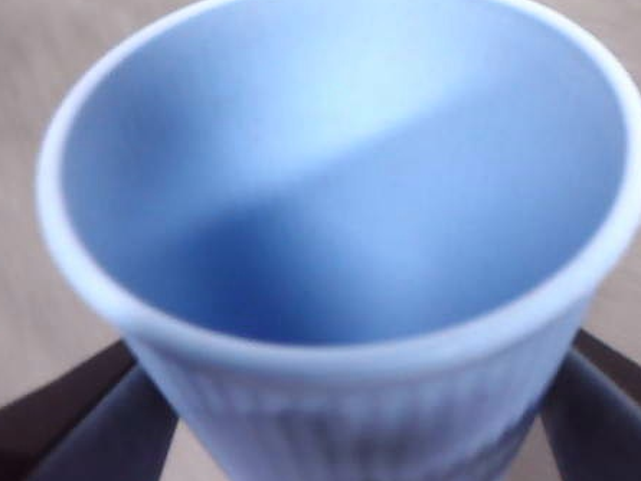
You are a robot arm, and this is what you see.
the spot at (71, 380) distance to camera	0.10 m.
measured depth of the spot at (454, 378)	0.06 m.
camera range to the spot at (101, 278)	0.07 m.
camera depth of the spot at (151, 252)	0.10 m.
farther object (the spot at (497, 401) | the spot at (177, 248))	The spot at (177, 248).
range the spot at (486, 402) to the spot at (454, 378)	0.01 m.
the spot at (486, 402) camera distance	0.07 m.
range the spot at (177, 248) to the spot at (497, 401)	0.06 m.
